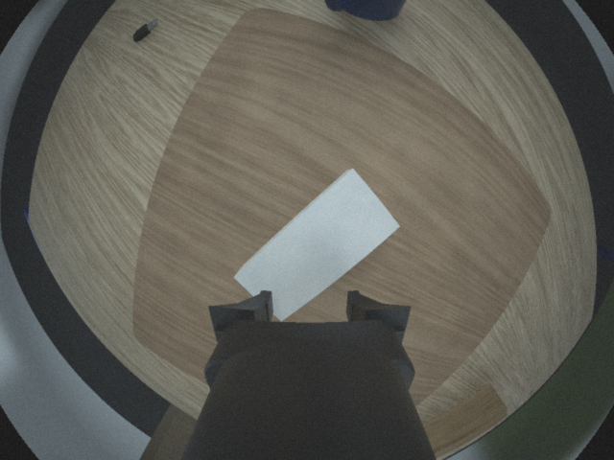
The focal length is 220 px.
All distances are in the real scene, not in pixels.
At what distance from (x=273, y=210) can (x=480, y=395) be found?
0.438 m

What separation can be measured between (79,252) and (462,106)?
48.8 centimetres

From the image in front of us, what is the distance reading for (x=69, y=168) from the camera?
16.5 centimetres

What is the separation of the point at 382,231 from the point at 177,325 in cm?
22.9

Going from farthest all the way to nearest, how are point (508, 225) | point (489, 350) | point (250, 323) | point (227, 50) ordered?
point (489, 350), point (508, 225), point (227, 50), point (250, 323)

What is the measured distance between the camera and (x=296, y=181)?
0.161 m

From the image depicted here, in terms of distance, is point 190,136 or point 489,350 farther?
point 489,350

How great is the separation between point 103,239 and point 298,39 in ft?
0.969

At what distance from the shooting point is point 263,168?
0.160 m

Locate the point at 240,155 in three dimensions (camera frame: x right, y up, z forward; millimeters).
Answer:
(-51, 57, 158)

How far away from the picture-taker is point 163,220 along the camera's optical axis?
172 mm

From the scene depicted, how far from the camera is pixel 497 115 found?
13.7 cm

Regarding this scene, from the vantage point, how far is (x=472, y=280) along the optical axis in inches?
6.84

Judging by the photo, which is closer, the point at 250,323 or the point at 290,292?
the point at 250,323

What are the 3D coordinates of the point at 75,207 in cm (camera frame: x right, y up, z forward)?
(-31.3, 3.0, 17.6)

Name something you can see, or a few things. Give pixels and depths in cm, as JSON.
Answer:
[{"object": "block", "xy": [318, 244], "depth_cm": 14.3}]

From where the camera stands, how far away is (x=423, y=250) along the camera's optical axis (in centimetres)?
16.9

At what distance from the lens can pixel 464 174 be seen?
0.152 m
